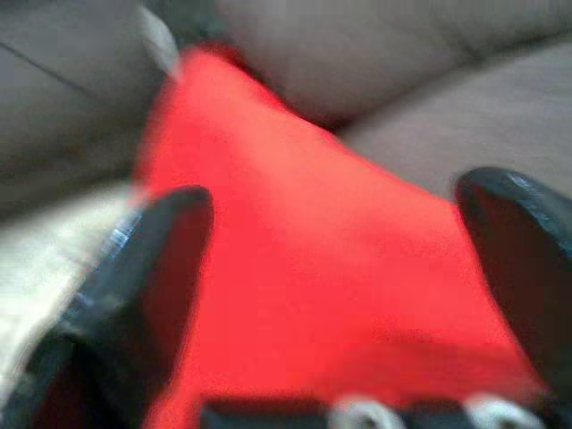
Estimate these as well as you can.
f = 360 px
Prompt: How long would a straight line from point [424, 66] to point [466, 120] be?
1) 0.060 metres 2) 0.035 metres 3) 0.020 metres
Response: 1) 0.060 metres

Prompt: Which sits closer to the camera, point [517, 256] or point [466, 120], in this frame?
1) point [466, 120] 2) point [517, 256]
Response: 2) point [517, 256]

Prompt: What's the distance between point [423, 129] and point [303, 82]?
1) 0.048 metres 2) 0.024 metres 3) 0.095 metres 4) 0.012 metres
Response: 3) 0.095 metres

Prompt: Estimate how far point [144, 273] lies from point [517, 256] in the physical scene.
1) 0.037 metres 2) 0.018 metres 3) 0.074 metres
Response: 3) 0.074 metres

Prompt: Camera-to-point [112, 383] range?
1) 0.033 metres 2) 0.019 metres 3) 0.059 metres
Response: 3) 0.059 metres

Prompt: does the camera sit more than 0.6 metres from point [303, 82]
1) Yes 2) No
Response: 2) No

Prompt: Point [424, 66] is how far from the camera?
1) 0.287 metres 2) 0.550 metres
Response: 1) 0.287 metres

